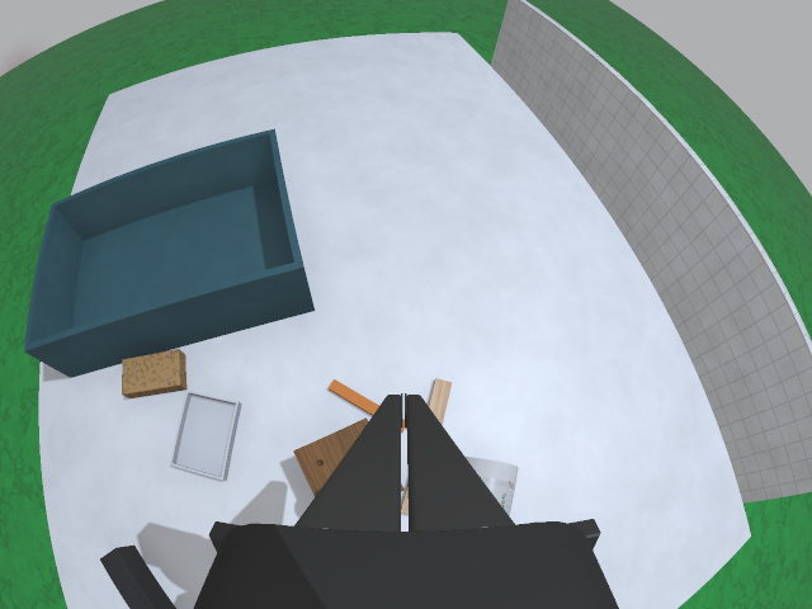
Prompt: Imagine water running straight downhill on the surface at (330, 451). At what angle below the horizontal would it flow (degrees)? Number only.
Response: 0

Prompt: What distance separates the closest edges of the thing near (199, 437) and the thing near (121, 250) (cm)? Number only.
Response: 5.4

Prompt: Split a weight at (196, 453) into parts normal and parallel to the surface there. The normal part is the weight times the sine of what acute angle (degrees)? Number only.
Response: 90

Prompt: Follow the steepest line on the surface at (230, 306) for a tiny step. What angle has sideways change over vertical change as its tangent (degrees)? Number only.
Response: 0

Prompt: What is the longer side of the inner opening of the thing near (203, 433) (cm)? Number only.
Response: 7.5

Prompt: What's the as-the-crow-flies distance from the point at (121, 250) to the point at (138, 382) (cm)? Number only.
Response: 19.8

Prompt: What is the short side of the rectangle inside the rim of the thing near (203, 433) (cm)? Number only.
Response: 5.5

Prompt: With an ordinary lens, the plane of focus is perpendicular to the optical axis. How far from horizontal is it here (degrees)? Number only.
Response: 28

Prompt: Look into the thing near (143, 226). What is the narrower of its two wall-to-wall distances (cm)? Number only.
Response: 19.5

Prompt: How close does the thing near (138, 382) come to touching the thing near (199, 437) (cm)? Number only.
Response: 0.6

